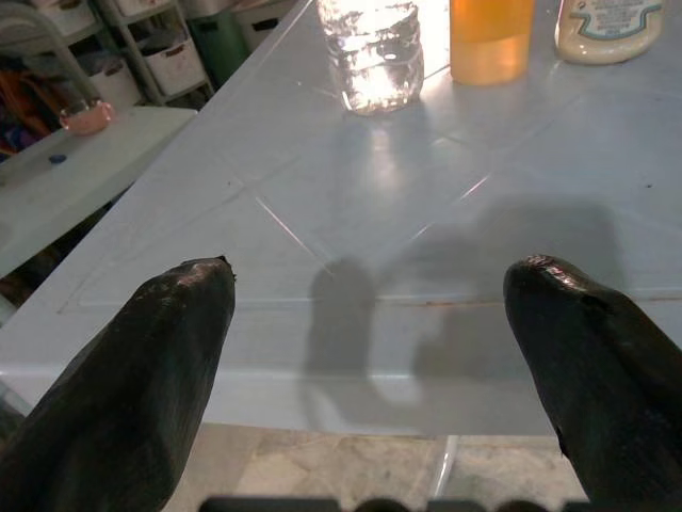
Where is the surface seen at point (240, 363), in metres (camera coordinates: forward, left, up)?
(0.166, 0.039, -0.041)

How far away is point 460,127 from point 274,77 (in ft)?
0.731

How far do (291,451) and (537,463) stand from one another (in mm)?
488

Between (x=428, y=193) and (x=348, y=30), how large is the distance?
4.65 inches

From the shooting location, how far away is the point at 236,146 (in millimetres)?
312

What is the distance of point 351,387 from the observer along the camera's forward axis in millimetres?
153

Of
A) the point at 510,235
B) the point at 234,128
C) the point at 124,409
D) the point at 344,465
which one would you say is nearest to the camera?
the point at 124,409

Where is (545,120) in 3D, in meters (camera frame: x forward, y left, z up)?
(0.250, -0.116, 0.077)

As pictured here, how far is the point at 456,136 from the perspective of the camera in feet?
0.843

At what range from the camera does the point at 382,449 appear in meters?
0.890

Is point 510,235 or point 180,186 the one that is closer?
point 510,235

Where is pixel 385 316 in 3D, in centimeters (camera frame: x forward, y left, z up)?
(16.7, -1.6, -2.4)

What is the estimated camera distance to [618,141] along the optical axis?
0.220 m

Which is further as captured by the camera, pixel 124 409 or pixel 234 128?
pixel 234 128

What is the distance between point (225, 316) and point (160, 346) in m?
0.033

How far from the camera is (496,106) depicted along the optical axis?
27.4cm

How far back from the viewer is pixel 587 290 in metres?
0.077

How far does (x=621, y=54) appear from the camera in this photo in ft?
0.919

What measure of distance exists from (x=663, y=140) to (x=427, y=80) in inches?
6.46

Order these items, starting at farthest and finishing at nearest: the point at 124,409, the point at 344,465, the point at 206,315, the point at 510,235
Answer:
1. the point at 344,465
2. the point at 510,235
3. the point at 206,315
4. the point at 124,409

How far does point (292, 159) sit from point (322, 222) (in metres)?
0.076

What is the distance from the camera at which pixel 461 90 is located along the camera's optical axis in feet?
0.989

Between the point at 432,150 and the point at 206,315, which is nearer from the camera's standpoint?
the point at 206,315
